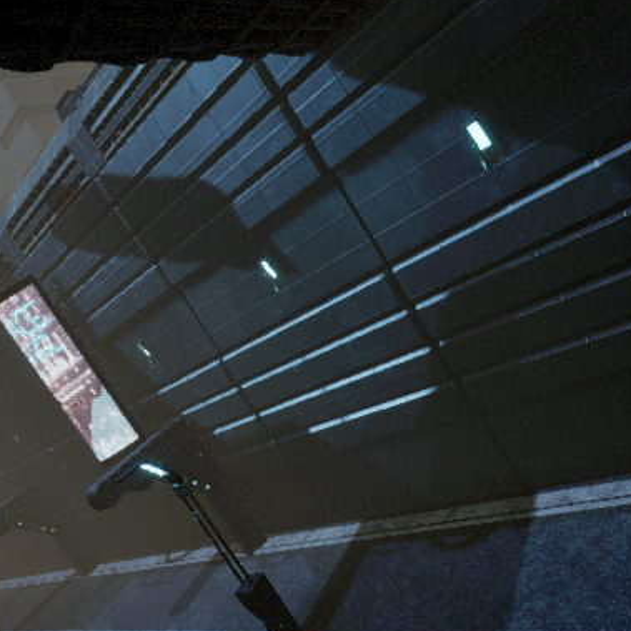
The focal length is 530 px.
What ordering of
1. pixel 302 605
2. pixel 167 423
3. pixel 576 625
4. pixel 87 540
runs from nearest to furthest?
pixel 576 625
pixel 302 605
pixel 167 423
pixel 87 540

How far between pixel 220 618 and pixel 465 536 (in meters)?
7.35

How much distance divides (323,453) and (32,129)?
109 ft

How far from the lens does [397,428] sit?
42.3 feet

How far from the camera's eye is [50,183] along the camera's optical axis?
15.8m

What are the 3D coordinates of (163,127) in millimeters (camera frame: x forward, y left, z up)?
(12473, 3589, 4450)

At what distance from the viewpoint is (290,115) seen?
430 inches

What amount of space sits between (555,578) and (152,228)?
469 inches

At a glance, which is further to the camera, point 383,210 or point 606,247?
point 383,210

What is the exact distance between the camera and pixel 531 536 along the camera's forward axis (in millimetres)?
10779

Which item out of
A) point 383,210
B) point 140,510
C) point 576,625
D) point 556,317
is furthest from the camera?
point 140,510

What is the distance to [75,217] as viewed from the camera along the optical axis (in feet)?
50.3

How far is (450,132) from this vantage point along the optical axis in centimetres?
970

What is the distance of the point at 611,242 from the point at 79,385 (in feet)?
57.8

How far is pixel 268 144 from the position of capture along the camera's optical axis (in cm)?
1133

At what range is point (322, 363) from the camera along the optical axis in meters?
13.2

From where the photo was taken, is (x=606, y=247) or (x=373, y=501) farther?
(x=373, y=501)

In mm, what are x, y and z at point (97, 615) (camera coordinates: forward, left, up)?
(19689, 8083, -11073)

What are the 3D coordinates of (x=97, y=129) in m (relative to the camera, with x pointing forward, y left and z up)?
(14.06, 5.83, 4.98)

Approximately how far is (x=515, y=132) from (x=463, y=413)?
234 inches

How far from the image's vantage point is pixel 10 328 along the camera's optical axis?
64.7ft

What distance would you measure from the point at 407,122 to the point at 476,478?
8187 mm

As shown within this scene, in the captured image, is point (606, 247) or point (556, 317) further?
point (556, 317)
